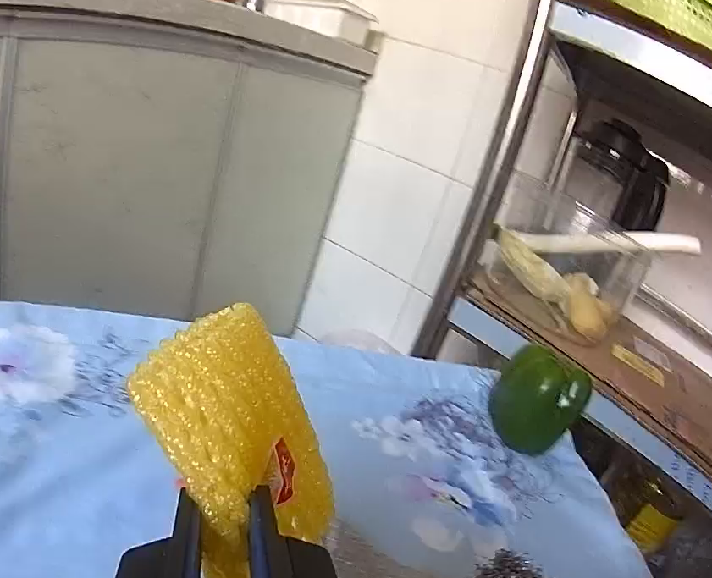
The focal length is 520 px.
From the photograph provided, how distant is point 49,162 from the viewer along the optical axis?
1.964 feet

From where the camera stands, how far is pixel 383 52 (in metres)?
1.073

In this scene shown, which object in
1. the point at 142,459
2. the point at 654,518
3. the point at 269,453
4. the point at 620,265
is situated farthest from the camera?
the point at 654,518

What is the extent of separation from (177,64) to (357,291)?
2.230ft

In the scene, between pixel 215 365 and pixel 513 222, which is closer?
pixel 215 365

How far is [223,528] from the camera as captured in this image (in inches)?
4.14

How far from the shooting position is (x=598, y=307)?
2.154 ft

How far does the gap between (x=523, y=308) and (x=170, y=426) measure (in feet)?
1.948

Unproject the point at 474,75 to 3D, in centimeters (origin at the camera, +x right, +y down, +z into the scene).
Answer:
(25.6, -43.0, 97.9)

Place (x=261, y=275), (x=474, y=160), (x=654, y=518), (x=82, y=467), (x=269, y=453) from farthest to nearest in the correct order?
(x=261, y=275), (x=474, y=160), (x=654, y=518), (x=82, y=467), (x=269, y=453)

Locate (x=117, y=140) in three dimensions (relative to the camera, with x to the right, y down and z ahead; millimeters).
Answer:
(-329, -226, 678)

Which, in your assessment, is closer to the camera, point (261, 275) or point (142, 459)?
point (142, 459)

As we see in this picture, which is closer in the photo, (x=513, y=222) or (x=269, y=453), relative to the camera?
(x=269, y=453)

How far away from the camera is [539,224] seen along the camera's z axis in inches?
27.56

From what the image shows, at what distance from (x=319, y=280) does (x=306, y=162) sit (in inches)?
12.71

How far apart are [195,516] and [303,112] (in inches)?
38.52

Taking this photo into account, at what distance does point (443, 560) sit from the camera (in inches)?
11.47

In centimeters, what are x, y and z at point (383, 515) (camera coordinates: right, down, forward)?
(2.2, 14.1, 31.0)

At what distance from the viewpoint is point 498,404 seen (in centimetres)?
44.5

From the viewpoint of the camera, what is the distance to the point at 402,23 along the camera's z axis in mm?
1033

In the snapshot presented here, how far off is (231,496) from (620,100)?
0.951m

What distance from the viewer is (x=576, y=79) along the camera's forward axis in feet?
2.545

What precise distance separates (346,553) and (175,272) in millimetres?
731
